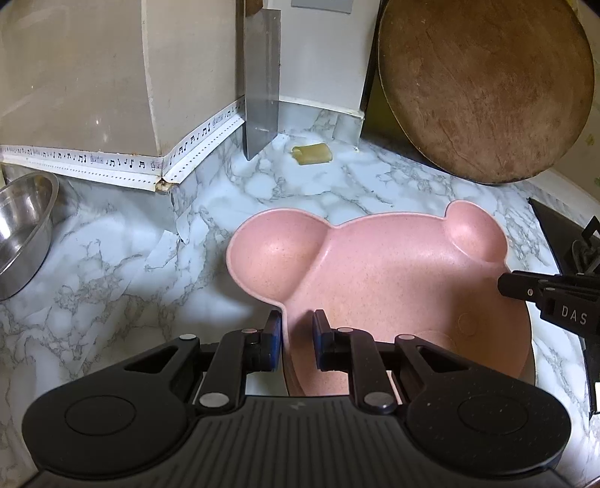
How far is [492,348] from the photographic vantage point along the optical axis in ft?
0.524

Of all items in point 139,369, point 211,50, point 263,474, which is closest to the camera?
point 263,474

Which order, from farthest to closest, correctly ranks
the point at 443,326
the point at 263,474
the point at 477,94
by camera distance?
the point at 477,94
the point at 443,326
the point at 263,474

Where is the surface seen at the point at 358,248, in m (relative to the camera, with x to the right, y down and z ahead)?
(0.042, -0.001, 0.191)

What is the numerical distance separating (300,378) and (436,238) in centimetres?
14.7

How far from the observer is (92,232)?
24.0 cm

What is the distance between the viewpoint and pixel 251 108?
0.988 ft

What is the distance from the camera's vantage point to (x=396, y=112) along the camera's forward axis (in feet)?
1.104

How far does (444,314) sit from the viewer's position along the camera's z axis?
7.36 inches

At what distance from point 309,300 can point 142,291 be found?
139 millimetres

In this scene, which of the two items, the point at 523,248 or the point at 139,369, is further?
the point at 523,248

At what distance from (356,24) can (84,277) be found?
1.382 feet

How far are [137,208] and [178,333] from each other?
0.128 m

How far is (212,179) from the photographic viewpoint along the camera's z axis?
28.5 cm

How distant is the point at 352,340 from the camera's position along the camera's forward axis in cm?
9.6

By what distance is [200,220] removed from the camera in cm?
26.5

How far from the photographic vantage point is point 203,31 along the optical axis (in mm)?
183

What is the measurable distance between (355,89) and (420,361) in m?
0.371

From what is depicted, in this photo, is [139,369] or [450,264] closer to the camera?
[139,369]

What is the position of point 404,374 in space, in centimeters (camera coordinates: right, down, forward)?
(3.4, 3.9, 7.9)

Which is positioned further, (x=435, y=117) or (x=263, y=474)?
(x=435, y=117)

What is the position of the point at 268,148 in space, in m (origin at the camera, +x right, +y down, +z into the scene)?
(-0.040, -0.140, 0.372)

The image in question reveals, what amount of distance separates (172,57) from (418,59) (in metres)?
0.286
